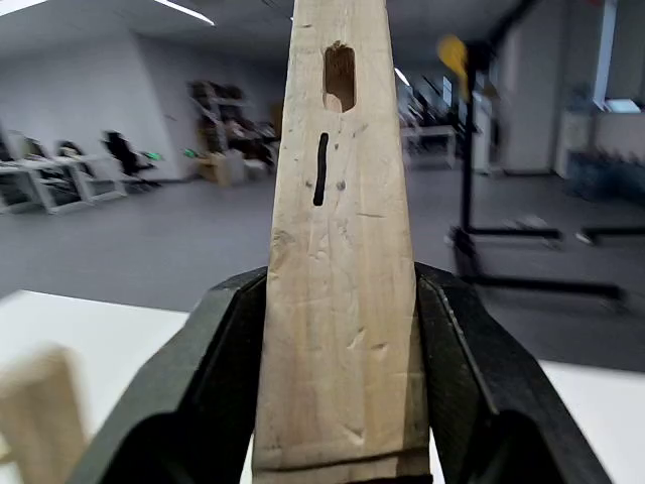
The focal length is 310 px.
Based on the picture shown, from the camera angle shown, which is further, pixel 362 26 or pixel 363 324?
pixel 362 26

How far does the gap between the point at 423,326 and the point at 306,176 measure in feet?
0.17

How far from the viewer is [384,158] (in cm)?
9.0

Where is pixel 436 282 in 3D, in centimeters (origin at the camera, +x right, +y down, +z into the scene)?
(2.3, 0.6, 6.7)

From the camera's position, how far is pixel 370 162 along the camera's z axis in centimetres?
9.0

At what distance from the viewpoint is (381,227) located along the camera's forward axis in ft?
0.28

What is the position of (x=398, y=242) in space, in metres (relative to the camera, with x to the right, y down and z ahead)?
(0.018, -0.004, 0.083)

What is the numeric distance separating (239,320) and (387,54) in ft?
0.32

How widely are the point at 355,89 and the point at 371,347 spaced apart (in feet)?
0.27

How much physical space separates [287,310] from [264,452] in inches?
1.21

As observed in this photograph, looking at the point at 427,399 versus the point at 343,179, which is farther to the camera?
the point at 343,179

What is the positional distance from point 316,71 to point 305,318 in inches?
3.19

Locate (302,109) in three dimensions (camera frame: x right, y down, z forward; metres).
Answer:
(-0.010, -0.048, 0.099)

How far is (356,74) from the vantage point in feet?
0.34

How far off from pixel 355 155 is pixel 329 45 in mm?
44

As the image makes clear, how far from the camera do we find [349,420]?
0.07 meters

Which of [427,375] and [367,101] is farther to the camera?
[367,101]

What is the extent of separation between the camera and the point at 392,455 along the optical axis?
0.06 m

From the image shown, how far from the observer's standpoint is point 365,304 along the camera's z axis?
0.08 m

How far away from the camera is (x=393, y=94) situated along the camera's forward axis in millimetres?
99

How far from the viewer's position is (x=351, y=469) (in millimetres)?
66
